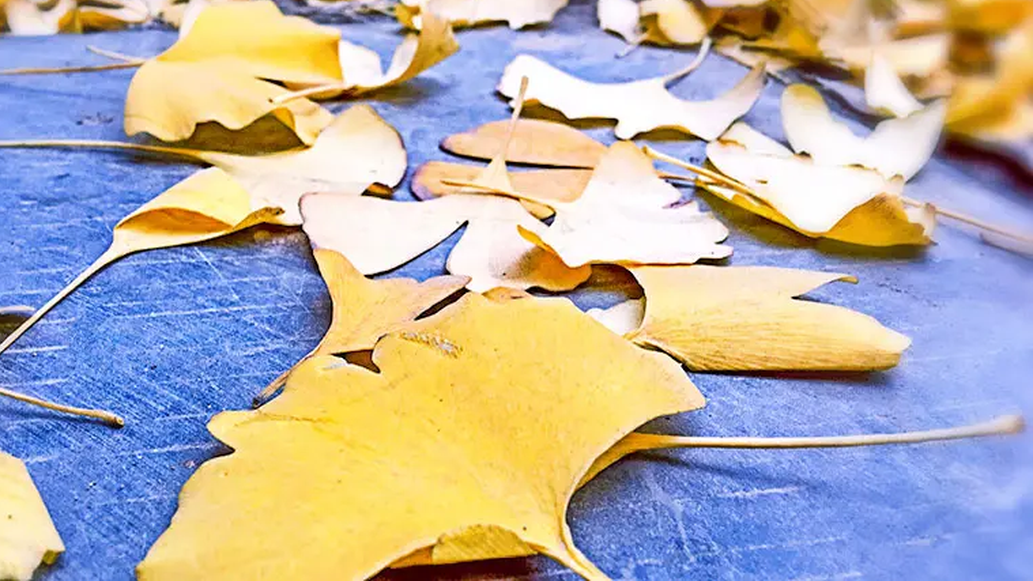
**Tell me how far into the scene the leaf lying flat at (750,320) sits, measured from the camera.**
6.1 inches

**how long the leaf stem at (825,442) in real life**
2.0 inches

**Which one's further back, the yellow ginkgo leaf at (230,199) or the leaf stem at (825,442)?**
the yellow ginkgo leaf

